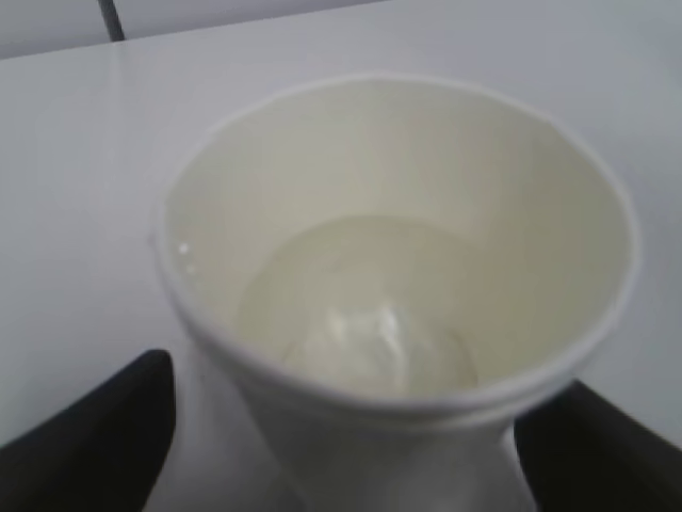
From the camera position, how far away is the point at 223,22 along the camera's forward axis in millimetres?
315

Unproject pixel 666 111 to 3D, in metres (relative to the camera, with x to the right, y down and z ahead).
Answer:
(0.145, -0.057, 0.236)

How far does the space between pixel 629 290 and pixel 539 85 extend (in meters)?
0.13

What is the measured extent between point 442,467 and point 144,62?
24.4cm

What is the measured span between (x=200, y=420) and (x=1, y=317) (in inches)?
2.91

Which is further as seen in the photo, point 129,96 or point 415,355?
point 129,96

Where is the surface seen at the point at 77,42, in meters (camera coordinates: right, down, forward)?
(-0.147, -0.110, 0.296)

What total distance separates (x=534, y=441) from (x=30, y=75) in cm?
28.4

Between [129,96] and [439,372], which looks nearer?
[439,372]

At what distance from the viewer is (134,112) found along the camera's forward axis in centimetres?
24.3

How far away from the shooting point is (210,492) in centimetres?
12.8

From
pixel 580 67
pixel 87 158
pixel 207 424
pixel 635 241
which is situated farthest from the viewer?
pixel 580 67

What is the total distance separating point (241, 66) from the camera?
272 mm

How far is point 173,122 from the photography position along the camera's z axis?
23.7cm

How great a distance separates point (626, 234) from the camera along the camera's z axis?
180 mm

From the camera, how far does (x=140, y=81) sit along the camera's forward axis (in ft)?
0.86

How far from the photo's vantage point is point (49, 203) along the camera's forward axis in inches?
7.83

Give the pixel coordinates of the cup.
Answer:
(394, 277)
